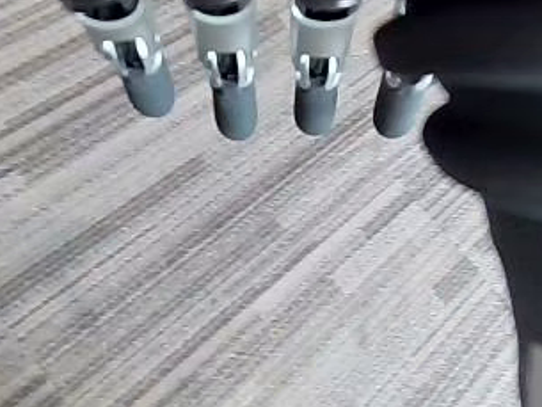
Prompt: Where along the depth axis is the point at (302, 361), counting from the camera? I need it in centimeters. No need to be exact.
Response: 57 centimeters from the camera.

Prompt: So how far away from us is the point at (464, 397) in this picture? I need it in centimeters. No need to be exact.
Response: I'd say 59 centimeters.

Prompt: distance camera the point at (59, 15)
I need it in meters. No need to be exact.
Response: Roughly 0.63 meters.

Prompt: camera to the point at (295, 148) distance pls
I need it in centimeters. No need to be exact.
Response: About 64 centimeters.

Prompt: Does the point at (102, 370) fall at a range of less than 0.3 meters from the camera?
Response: no

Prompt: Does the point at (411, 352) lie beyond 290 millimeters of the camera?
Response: yes

